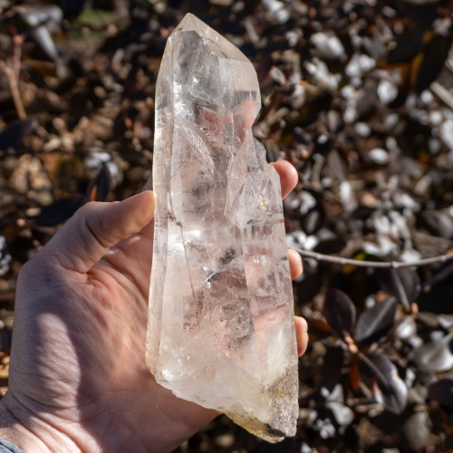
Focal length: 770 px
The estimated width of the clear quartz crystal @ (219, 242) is 62mm.
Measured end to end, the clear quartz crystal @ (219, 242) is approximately 195mm.
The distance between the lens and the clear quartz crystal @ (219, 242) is 363mm.
